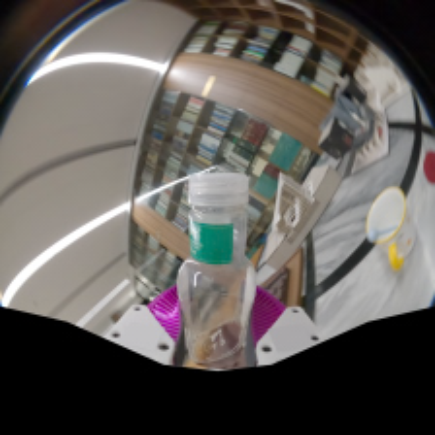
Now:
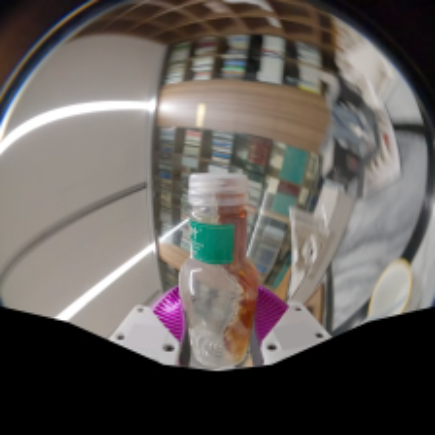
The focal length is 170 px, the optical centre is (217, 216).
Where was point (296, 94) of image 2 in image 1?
[306, 90]
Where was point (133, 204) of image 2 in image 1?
[118, 158]
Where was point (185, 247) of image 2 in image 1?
[159, 211]
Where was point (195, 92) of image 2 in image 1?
[209, 64]
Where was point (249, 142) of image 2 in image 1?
[248, 121]
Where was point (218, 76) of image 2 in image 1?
[237, 56]
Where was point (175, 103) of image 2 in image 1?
[187, 71]
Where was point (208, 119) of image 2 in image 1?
[215, 91]
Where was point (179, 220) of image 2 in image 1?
[160, 183]
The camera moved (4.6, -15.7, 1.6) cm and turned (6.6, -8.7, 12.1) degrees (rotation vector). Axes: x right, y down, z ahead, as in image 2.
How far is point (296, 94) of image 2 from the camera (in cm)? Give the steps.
Match in image 1: (306, 90)
Lens distortion: too large to triangulate
Depth ≈ 140.6 cm
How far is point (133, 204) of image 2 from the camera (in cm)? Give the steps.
Match in image 1: (118, 158)
Lens distortion: too large to triangulate
Depth ≈ 289.6 cm
